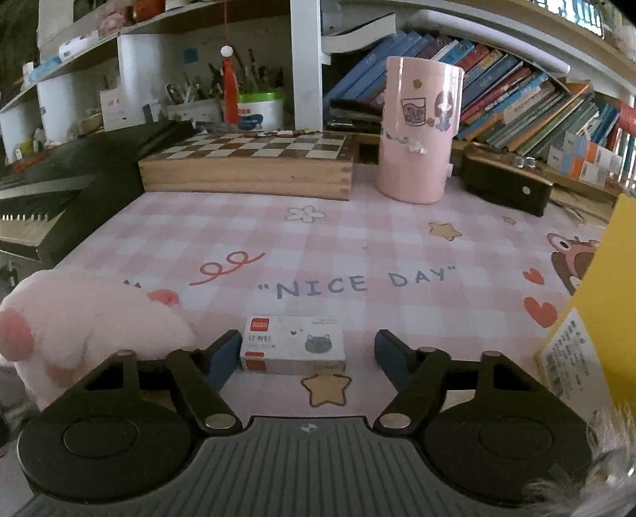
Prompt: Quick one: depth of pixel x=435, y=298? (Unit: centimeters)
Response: 19.7

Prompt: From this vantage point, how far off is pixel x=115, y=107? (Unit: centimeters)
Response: 53.7

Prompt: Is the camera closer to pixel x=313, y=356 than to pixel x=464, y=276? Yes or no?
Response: Yes.

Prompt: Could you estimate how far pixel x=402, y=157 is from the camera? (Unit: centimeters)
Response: 29.5

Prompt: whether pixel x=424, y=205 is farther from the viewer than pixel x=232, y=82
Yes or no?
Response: No.

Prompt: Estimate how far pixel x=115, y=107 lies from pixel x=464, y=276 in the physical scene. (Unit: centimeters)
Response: 78.1

